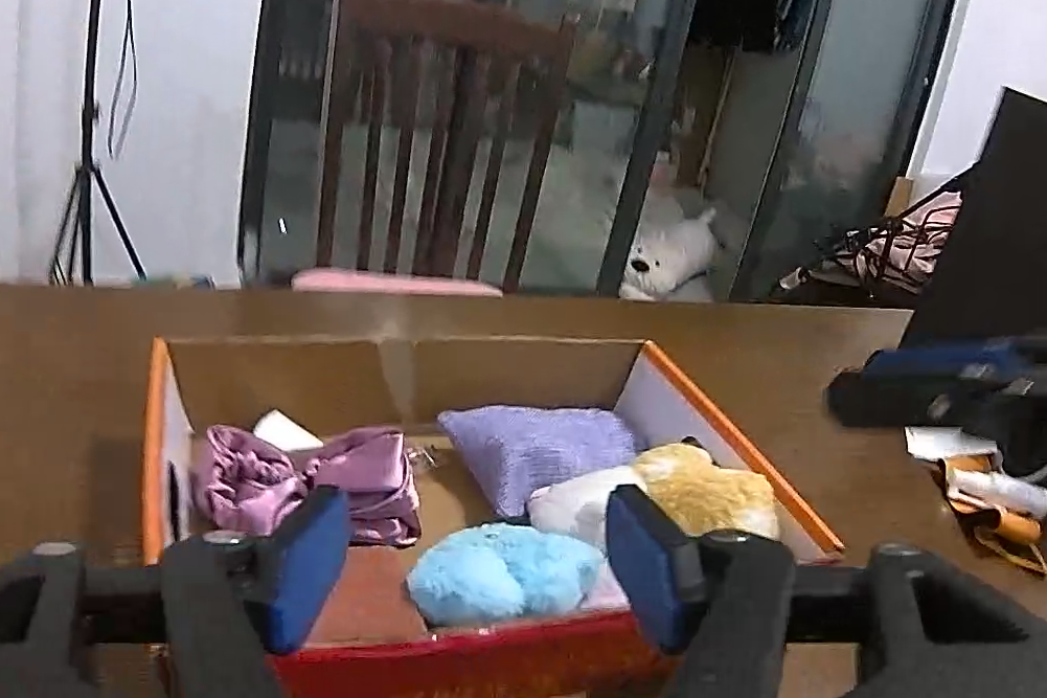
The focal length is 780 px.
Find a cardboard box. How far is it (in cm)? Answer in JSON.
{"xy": [327, 384], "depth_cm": 47.9}
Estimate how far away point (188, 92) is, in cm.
175.1
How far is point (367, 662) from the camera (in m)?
0.27
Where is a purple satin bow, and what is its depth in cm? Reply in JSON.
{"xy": [247, 482], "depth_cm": 38.2}
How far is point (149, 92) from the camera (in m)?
1.71
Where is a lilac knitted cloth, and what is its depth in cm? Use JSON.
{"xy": [520, 450], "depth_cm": 45.0}
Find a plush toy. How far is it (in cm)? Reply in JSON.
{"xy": [665, 256], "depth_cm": 271.5}
